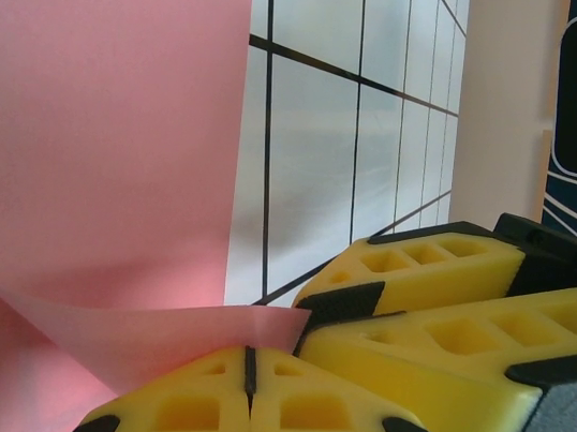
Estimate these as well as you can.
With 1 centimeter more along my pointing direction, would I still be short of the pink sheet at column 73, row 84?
Yes.
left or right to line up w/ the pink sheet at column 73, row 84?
Left.
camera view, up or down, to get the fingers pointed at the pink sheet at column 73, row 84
Up.
